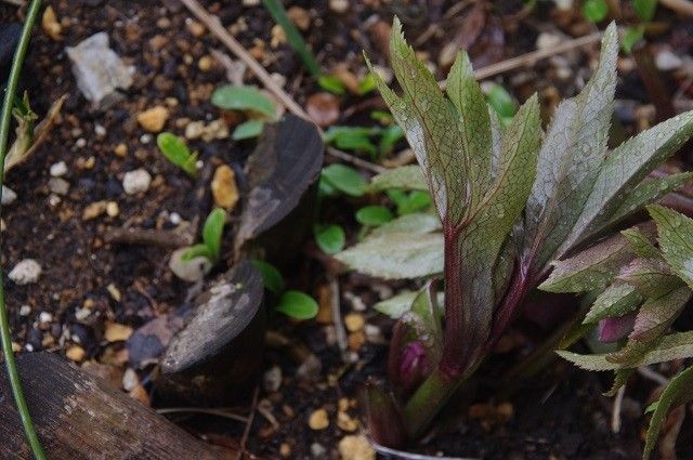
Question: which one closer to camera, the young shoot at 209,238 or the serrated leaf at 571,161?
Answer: The serrated leaf

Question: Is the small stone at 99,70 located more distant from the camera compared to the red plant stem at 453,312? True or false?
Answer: True

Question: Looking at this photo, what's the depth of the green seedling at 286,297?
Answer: 0.402 m

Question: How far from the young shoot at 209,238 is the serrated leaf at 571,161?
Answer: 0.123 m

